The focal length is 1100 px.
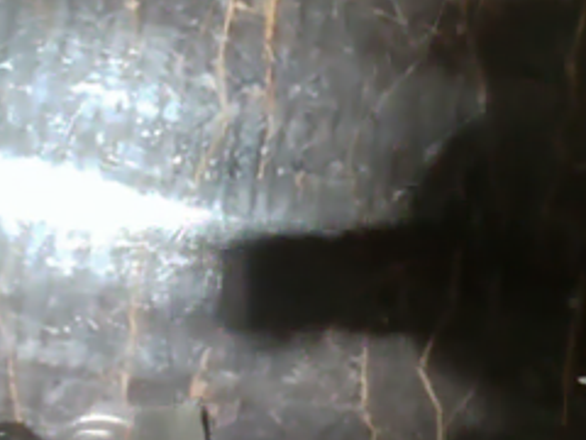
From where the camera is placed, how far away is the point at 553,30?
0.373 m

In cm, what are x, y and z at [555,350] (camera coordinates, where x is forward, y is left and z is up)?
(38.2, -8.7, -4.3)

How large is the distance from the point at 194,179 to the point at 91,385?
78 mm

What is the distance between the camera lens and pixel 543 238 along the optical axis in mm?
379

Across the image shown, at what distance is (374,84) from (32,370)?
0.495 ft

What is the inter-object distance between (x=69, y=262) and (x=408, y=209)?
4.57 inches

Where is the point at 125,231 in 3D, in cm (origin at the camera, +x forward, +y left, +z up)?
(37.1, 5.7, -0.4)

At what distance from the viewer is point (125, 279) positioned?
373 millimetres

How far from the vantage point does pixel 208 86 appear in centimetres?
36.8

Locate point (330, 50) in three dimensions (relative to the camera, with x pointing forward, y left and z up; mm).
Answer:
(370, -13, 57)

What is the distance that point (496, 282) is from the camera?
0.380 metres

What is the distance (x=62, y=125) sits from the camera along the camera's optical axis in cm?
36.7

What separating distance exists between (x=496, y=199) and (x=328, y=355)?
77mm

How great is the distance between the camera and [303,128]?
371 millimetres

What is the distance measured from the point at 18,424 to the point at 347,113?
0.505ft

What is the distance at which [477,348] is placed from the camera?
381mm

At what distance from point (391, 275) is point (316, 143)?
0.168 feet

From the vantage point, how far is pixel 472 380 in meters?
0.382
